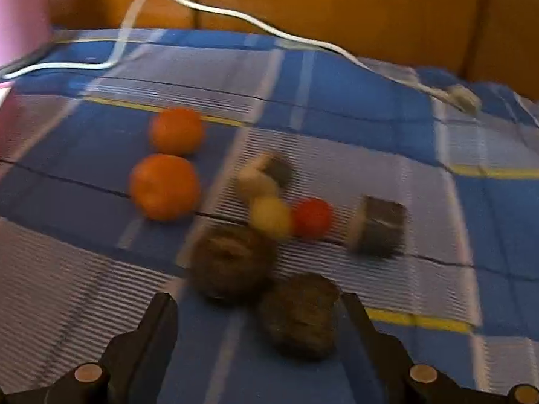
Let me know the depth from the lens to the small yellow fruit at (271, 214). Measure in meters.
0.205 meters.

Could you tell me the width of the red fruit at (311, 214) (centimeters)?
2.3 centimeters.

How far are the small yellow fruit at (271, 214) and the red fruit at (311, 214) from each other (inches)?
0.9 inches.

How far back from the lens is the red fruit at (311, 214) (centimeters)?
20.8 centimeters.

